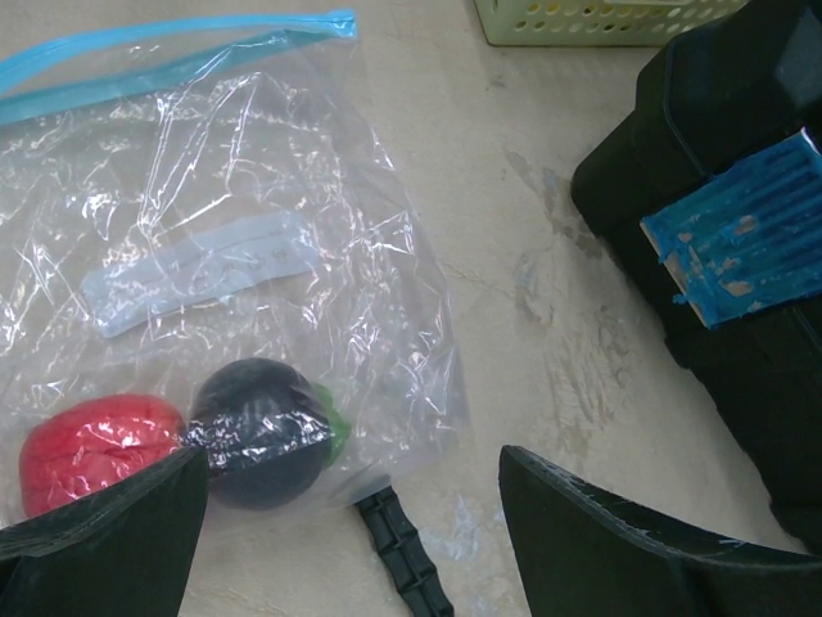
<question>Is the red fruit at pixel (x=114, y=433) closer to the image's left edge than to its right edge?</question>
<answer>Yes.</answer>
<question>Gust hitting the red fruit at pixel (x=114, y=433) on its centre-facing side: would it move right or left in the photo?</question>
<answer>Left.</answer>
